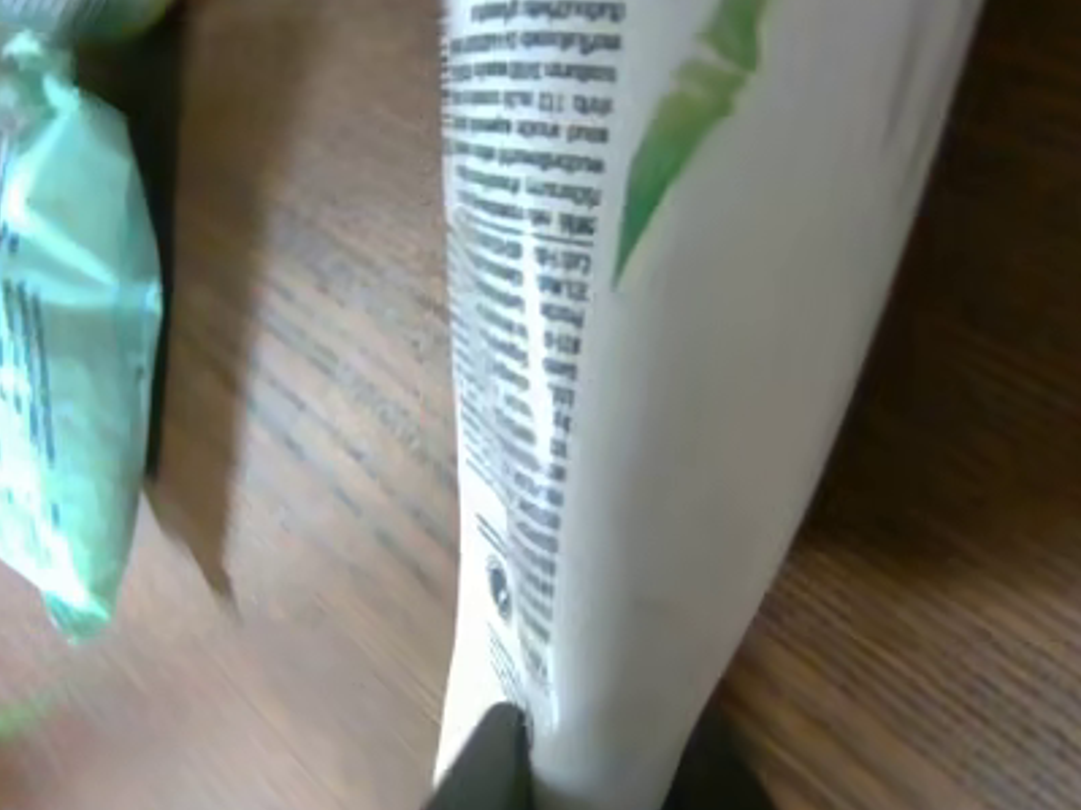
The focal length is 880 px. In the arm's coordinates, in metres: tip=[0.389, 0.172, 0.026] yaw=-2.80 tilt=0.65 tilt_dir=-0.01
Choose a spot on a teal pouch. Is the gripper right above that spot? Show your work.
Teal pouch: pixel (25, 231)
Going straight down, the gripper lands at: (726, 640)
Error right in the image ≈ -0.131 m
Error up in the image ≈ 0.055 m
Image right, in the arm's axes = (cos(yaw), sin(yaw)) = (cos(-2.80), sin(-2.80)) = (-0.942, -0.335)
Image up, in the arm's axes = (-sin(yaw), cos(yaw)) = (0.335, -0.942)
Move = error right × image right + error up × image up = -0.131 × (-0.942, -0.335) + 0.055 × (0.335, -0.942) = (0.142, -0.008) m
Goal = tip + move = (0.389, 0.172) + (0.142, -0.008) = (0.531, 0.164) m
Length of the move = √(0.142² + (-0.008)²) = 0.142 m
Lined up (within 0.02 m)? 0.142 ≥ 0.02, so no
